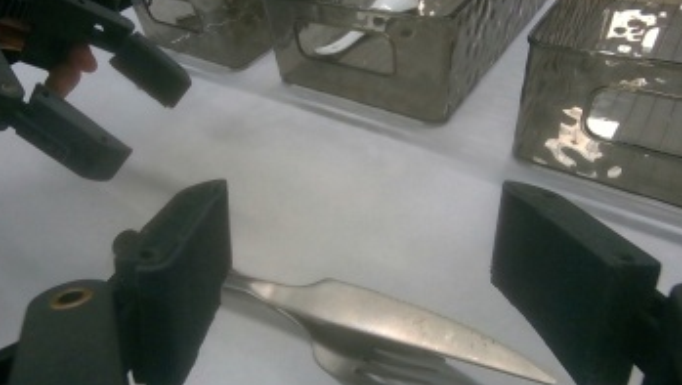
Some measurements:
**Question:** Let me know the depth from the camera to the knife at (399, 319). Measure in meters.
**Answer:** Its depth is about 0.20m.

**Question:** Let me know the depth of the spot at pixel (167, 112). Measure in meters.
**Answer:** Its depth is about 0.35m.

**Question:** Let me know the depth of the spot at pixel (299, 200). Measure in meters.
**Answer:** Its depth is about 0.26m.

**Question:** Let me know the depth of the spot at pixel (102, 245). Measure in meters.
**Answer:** Its depth is about 0.25m.

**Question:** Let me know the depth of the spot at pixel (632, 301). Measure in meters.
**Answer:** Its depth is about 0.07m.

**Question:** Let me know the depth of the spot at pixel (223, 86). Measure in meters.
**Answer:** Its depth is about 0.37m.

